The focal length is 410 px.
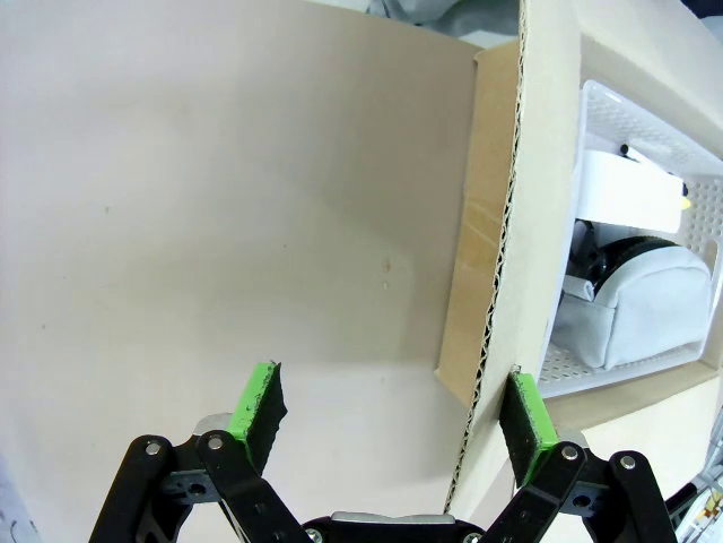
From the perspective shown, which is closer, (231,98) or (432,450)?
(231,98)

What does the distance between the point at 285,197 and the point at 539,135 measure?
0.166 metres

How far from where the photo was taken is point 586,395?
293 millimetres

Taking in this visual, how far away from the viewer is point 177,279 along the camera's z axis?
24.7cm

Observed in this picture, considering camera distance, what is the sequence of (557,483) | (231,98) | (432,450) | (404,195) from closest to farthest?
(557,483), (231,98), (404,195), (432,450)

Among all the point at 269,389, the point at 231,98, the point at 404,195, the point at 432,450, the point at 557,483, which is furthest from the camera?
the point at 432,450

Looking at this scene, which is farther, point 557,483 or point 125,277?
point 125,277

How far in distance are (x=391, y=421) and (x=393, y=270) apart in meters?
0.129

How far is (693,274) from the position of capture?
297 millimetres

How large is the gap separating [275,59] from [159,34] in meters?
0.078

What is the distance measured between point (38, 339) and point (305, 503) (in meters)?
0.258

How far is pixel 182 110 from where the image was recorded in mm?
221

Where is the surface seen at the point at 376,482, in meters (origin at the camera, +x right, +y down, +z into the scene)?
(0.013, 0.185, 0.341)

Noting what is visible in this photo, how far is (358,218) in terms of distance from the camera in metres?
0.273

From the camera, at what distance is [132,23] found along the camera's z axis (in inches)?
7.61

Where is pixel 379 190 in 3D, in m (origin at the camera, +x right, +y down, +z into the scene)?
(0.011, -0.059, 0.272)

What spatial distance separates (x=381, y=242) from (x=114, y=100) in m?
0.202

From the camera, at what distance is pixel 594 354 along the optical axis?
0.936 ft

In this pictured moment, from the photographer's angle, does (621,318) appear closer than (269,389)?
No

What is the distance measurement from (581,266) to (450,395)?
15.5 cm

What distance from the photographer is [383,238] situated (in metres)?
0.282

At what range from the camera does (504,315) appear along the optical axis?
138 mm

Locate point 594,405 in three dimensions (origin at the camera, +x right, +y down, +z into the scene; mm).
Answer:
(184, 101, 278)
